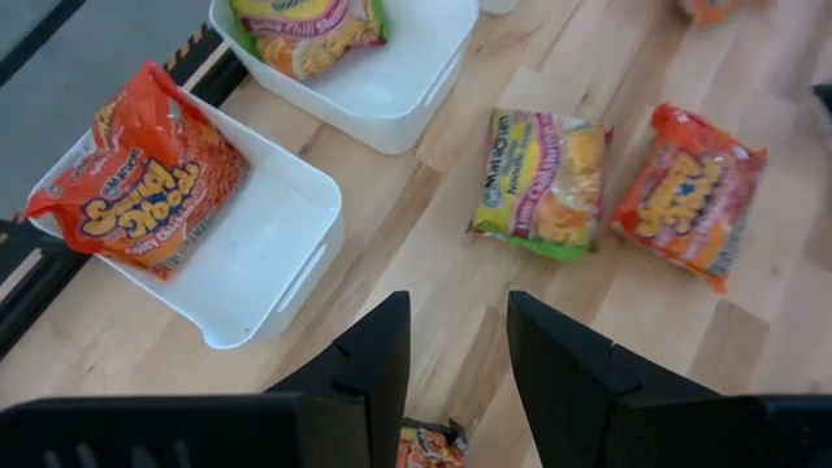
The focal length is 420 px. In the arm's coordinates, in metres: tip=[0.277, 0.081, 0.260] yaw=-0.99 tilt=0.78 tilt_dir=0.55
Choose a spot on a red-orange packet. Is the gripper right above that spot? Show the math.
Red-orange packet: pixel (137, 176)
Where the gripper would land: (424, 394)
Offset right in the image ≈ -0.210 m
Offset up in the image ≈ 0.140 m
Image right, in the arm's axes = (cos(yaw), sin(yaw)) = (cos(-0.99), sin(-0.99)) = (0.549, -0.836)
Image up, in the arm's axes = (-sin(yaw), cos(yaw)) = (0.836, 0.549)
Move = offset right · image right + offset up · image up = -0.210 · (0.549, -0.836) + 0.140 · (0.836, 0.549) = (0.002, 0.252) m
Goal = tip + move = (0.277, 0.081) + (0.002, 0.252) = (0.279, 0.333) m
Length of the move = √(0.002² + 0.252²) = 0.252 m
Lined up (within 0.02 m)? 0.252 ≥ 0.02, so no
